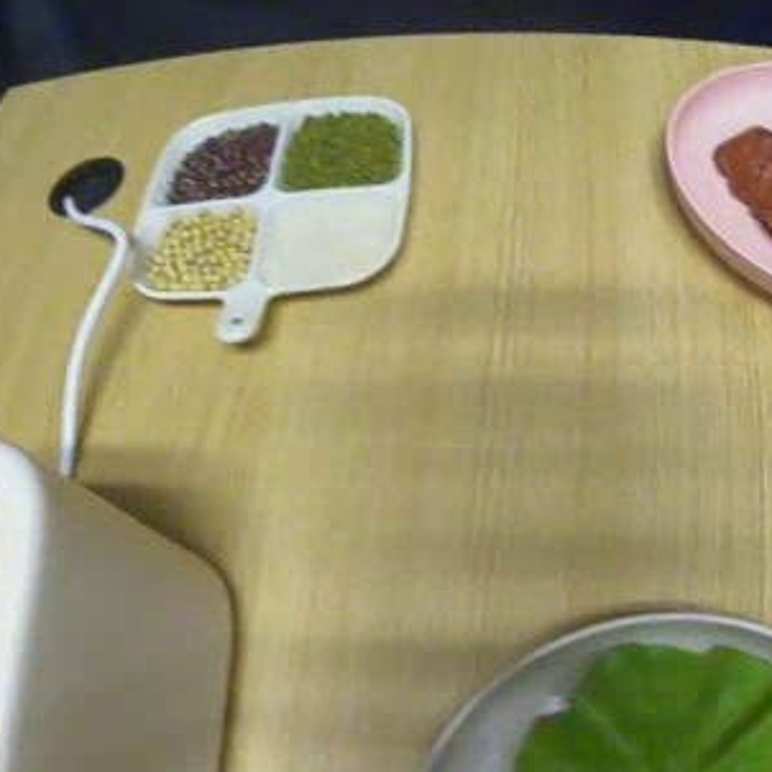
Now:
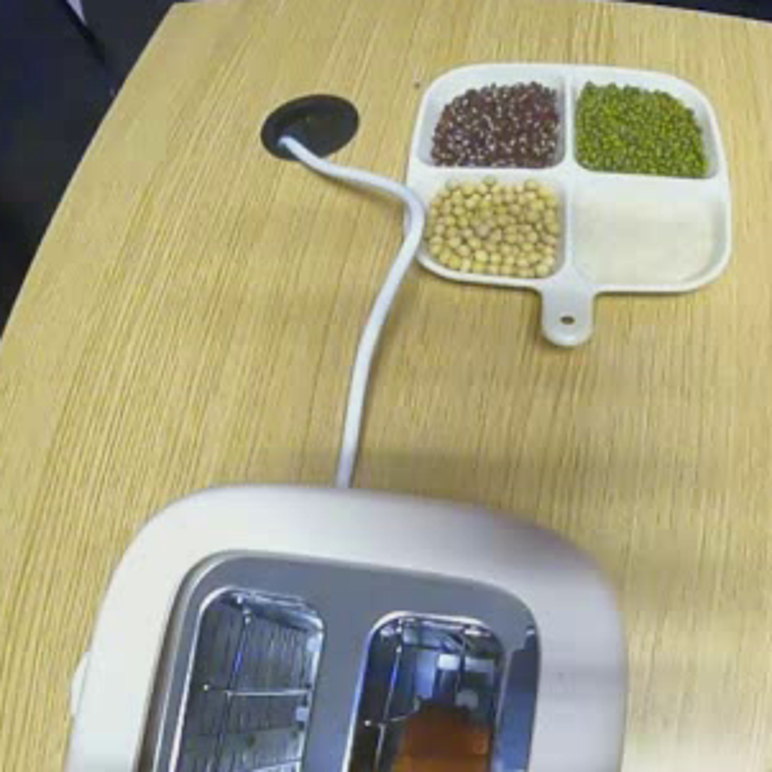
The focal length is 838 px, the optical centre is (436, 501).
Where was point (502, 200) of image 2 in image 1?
[212, 228]
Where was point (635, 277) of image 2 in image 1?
[313, 278]
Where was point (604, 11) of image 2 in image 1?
[349, 48]
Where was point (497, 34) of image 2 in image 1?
[252, 83]
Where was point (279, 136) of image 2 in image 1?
[63, 197]
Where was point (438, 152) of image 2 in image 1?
[171, 194]
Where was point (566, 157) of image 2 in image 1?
[269, 183]
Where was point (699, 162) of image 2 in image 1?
[388, 169]
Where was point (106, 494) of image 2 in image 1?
out of view
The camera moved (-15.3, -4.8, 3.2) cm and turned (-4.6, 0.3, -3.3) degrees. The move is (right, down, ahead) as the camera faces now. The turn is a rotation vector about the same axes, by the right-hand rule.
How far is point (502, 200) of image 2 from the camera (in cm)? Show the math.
Match in image 1: (212, 228)
Lens distortion: too large to triangulate
Depth by eye ≈ 39.3 cm
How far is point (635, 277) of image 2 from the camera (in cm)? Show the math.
Match in image 1: (313, 278)
Lens distortion: too large to triangulate
Depth by eye ≈ 37.2 cm
